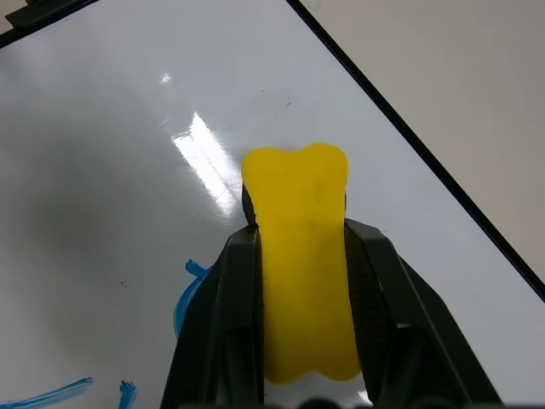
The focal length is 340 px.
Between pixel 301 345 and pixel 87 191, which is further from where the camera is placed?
pixel 87 191

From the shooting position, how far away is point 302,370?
8.6 centimetres

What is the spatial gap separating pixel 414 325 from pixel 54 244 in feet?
0.355

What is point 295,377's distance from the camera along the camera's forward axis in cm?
8.6

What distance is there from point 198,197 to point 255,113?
0.124 ft

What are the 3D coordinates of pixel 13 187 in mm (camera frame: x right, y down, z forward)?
(-86, -6, 111)

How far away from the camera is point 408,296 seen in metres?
0.066

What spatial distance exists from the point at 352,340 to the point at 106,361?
0.246 ft

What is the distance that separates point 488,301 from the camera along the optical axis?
0.379ft

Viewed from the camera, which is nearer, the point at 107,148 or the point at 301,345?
the point at 301,345

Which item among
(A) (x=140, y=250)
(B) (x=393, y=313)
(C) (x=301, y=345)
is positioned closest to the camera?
(B) (x=393, y=313)

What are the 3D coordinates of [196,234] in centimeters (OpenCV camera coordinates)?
(-2.5, 1.0, 11.5)

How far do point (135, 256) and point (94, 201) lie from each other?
0.024 metres

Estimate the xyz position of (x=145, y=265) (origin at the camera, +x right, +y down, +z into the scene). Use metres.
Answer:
(-0.041, 0.020, 0.110)

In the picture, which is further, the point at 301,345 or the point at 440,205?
the point at 440,205

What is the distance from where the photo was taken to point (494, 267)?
0.118 meters

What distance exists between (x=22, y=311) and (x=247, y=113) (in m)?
0.099

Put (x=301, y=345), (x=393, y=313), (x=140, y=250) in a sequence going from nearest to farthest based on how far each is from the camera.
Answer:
(x=393, y=313) < (x=301, y=345) < (x=140, y=250)

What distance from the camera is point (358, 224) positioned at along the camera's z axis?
3.72 inches

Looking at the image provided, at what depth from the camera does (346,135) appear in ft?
0.411

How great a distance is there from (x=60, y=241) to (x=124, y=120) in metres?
0.047

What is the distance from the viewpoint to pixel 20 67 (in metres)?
0.121

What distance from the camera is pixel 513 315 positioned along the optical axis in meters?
0.115
